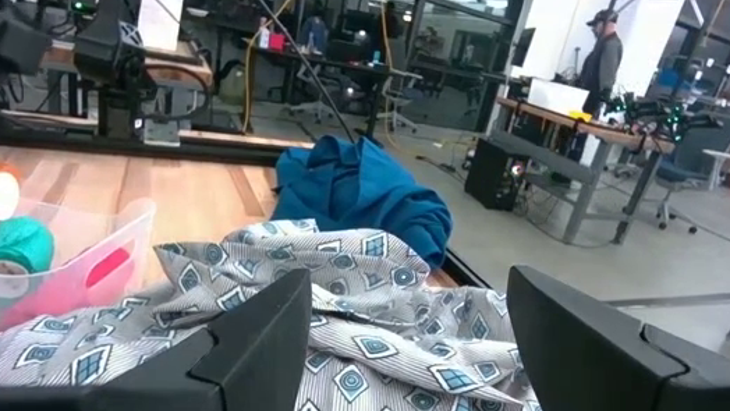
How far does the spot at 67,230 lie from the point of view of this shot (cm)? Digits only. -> 40
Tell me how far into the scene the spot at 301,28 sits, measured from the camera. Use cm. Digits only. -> 360
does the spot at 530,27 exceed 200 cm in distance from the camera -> yes
